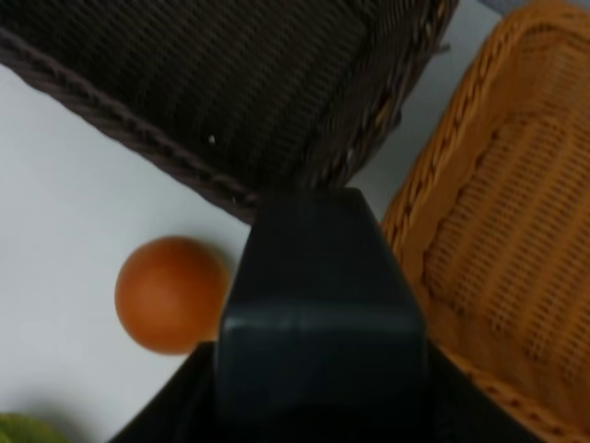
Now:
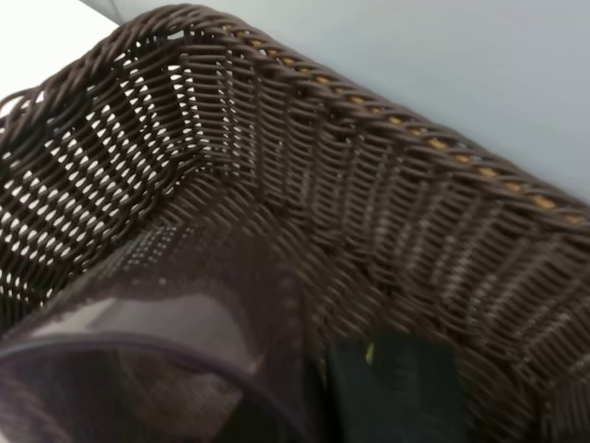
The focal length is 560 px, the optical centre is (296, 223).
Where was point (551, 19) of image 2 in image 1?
out of view
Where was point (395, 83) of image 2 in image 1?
out of view
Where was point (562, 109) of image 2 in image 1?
out of view
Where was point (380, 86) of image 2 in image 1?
out of view
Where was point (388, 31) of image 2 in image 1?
out of view
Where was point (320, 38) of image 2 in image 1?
out of view
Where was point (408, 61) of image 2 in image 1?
out of view
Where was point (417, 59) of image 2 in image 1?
out of view
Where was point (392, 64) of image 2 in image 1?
out of view
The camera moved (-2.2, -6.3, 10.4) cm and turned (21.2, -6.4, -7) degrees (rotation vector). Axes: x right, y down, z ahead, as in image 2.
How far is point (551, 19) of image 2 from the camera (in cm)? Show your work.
Same point in image 1: out of view, so can't triangulate
Depth ≈ 23.7 cm
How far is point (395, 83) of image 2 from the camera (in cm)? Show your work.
Same point in image 1: out of view, so can't triangulate
Depth ≈ 32.1 cm
